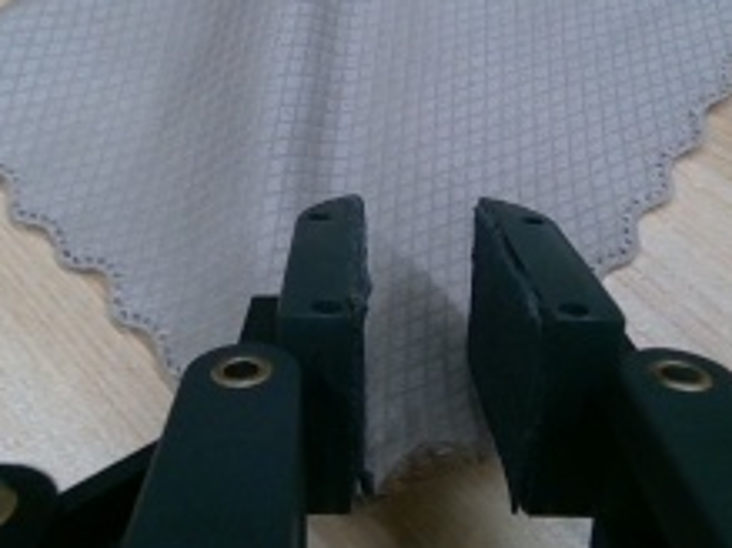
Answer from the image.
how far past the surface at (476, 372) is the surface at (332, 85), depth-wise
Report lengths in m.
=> 0.045
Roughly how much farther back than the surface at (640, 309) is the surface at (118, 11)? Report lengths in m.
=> 0.032
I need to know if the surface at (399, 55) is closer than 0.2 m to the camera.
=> yes
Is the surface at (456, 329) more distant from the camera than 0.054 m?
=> yes
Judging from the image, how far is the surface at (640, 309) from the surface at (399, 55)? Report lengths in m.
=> 0.066
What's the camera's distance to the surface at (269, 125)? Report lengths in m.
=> 0.133
